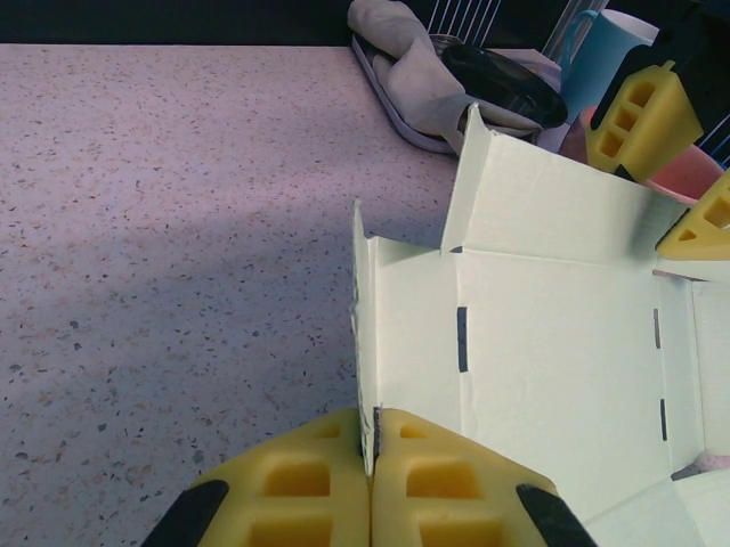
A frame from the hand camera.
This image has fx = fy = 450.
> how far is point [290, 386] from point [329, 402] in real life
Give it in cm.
around 1.9 cm
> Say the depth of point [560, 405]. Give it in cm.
around 16.2 cm
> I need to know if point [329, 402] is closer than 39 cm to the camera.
yes
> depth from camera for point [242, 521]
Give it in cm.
around 5.6 cm
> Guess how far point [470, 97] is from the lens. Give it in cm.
around 34.3 cm
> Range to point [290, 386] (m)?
around 0.205 m
